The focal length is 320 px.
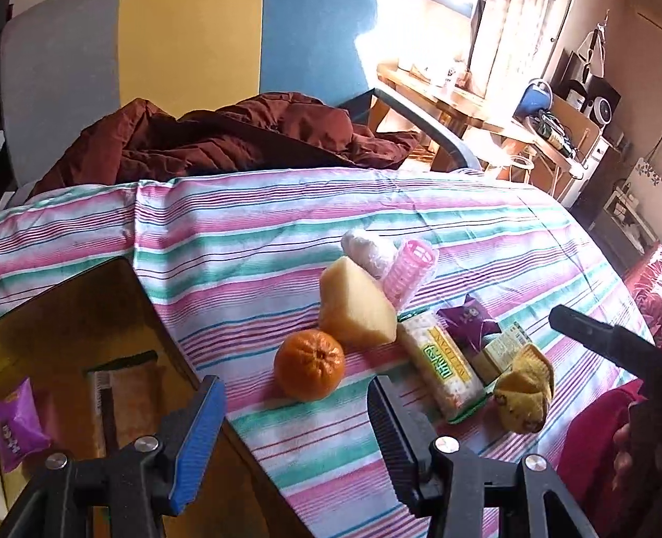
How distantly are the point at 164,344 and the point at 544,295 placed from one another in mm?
469

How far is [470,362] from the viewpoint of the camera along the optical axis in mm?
278

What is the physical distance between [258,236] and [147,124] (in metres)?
0.339

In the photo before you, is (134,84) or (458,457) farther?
(134,84)

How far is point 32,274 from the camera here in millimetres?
221

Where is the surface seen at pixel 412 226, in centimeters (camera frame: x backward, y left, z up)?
(-40.4, -10.5, 5.5)

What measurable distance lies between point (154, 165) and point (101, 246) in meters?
0.195

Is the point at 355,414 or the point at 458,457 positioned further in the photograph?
the point at 355,414

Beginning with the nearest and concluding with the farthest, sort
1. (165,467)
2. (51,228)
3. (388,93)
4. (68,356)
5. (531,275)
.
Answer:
(165,467), (68,356), (51,228), (531,275), (388,93)

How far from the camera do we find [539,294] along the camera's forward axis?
38.8 cm

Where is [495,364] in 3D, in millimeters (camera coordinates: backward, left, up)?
(-250, -149, -81)

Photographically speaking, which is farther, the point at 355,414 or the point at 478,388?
the point at 478,388

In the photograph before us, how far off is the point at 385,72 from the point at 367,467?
4.359ft

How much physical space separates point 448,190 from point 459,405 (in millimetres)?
371

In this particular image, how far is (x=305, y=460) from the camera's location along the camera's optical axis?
18.7 cm

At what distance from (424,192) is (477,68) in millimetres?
1292

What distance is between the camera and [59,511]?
3.5cm

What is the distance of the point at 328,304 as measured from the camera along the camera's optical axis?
234mm

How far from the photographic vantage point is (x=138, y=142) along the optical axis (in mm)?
435

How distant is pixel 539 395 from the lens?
0.211m

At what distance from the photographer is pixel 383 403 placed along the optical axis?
96 millimetres

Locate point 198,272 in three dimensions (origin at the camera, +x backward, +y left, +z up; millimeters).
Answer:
(-271, 118, -2)

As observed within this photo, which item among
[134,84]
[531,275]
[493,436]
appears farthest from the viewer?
[134,84]
